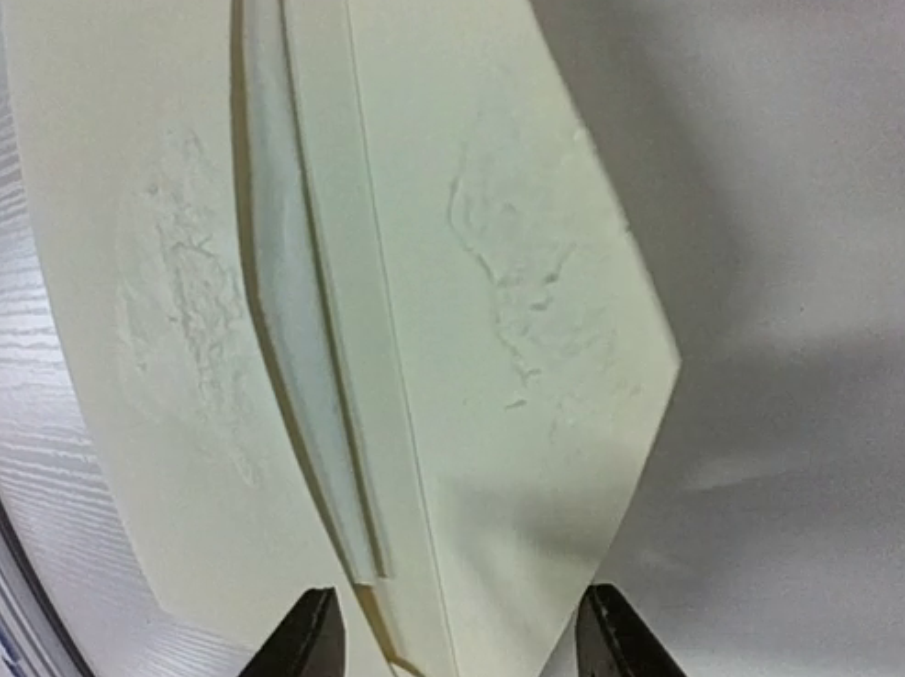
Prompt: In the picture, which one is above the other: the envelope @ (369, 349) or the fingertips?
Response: the envelope @ (369, 349)

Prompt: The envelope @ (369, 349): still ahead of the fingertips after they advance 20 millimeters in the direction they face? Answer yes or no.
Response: yes

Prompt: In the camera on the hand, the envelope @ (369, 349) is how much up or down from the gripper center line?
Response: up 26 millimeters

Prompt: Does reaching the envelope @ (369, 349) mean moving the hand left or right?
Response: left

